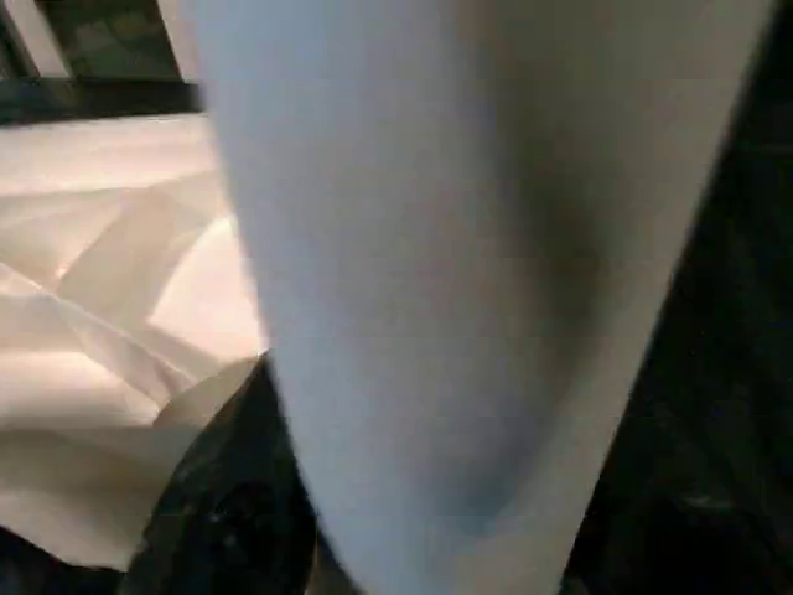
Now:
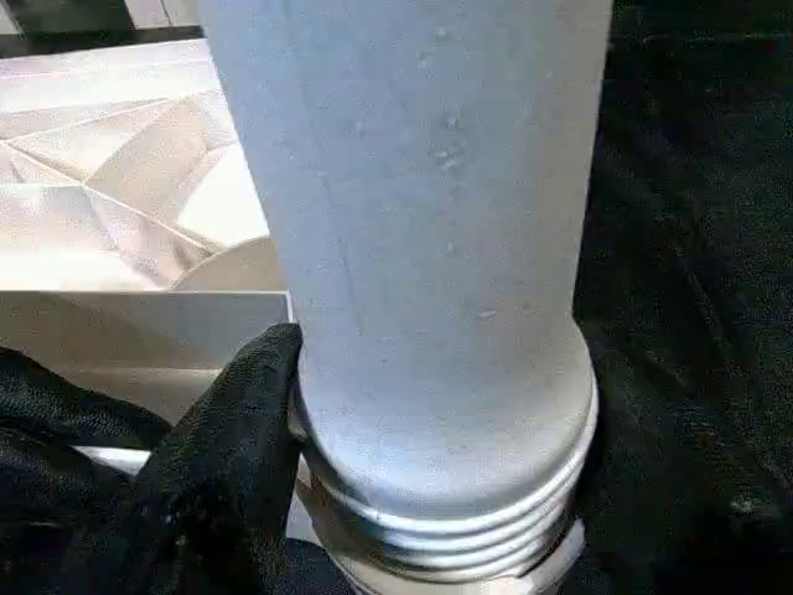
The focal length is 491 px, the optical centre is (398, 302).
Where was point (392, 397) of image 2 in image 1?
out of view
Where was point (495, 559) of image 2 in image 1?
out of view
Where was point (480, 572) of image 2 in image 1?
out of view
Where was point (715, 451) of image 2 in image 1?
on the gripper
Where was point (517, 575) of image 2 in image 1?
out of view
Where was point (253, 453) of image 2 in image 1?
on the gripper
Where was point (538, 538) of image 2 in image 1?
out of view
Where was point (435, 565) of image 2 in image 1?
out of view
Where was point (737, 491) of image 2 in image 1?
on the gripper
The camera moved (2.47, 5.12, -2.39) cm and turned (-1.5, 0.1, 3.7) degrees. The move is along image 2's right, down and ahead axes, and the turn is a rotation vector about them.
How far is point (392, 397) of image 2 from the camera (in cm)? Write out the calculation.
Same point in image 1: out of view, so can't triangulate
Estimated depth ~ 6.4 cm
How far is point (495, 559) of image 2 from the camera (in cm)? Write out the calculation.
Same point in image 1: out of view, so can't triangulate
Estimated depth ~ 7.4 cm
